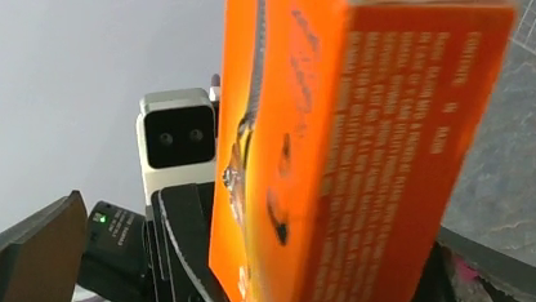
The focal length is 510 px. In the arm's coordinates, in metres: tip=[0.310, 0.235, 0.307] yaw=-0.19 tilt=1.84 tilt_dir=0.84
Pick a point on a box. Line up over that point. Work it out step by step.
Box: pixel (367, 34)
Where the gripper would land: (243, 214)
Gap right in the image ≈ 0.057 m
Gap up in the image ≈ -0.073 m, after correcting for the viewing angle (in raw pixels, the point is above the landing spot)
Image right, in the arm's axes = (cos(yaw), sin(yaw)) = (cos(-0.19), sin(-0.19)) = (0.982, -0.189)
Image up, in the arm's axes = (-sin(yaw), cos(yaw)) = (0.189, 0.982)
Move = gap right × image right + gap up × image up = 0.057 × (0.982, -0.189) + (-0.073) × (0.189, 0.982) = (0.042, -0.082) m
New position = tip + move = (0.310, 0.235) + (0.042, -0.082) = (0.352, 0.153) m
Length of the move = √(0.042² + (-0.082)²) = 0.092 m
Lined up to begin with (within 0.02 m)? 0.092 ≥ 0.02, so no
